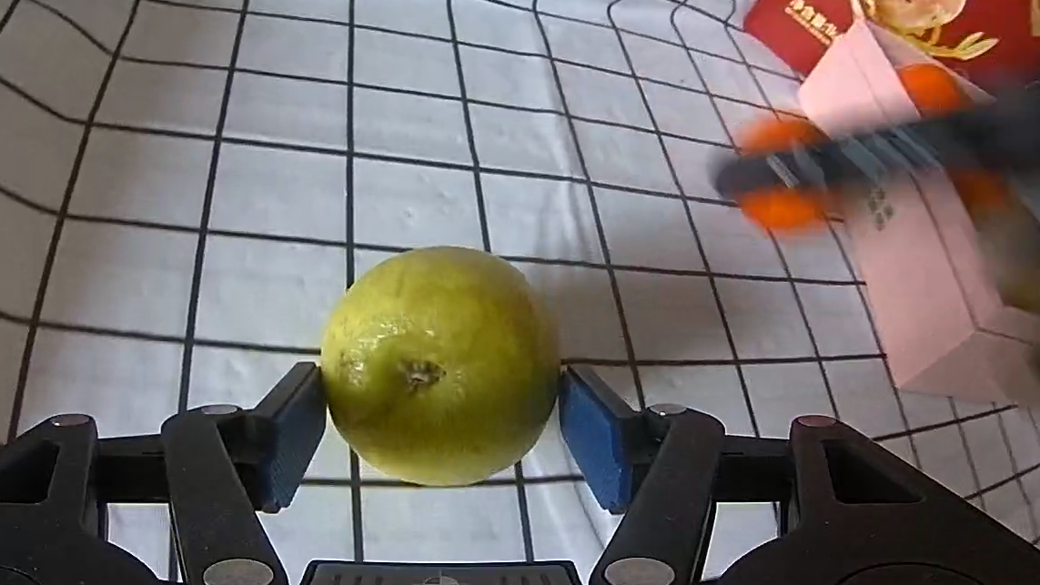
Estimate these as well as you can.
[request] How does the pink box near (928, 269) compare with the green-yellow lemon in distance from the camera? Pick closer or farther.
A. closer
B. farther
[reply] B. farther
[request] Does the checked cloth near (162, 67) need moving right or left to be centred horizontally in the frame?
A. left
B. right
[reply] B. right
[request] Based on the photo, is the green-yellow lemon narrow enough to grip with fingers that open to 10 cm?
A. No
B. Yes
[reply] B. Yes
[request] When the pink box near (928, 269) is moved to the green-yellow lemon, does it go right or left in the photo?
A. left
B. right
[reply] A. left
